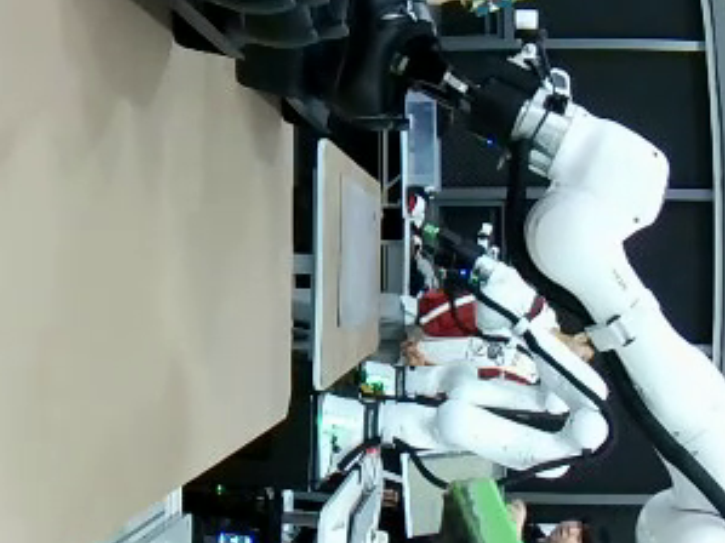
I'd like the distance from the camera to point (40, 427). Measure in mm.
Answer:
495
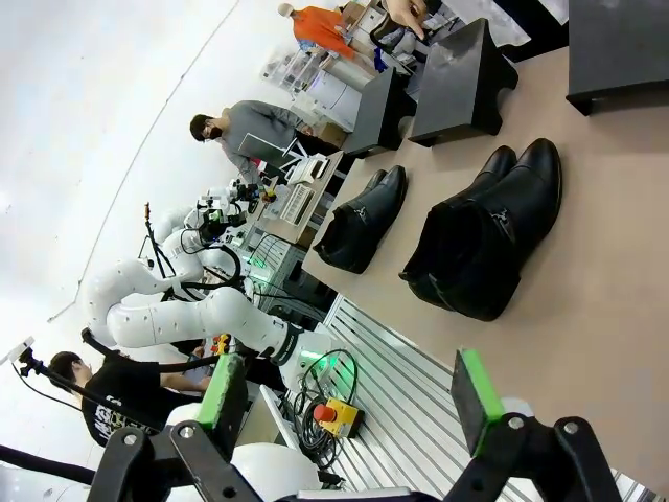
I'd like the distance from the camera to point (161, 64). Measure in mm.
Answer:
4437
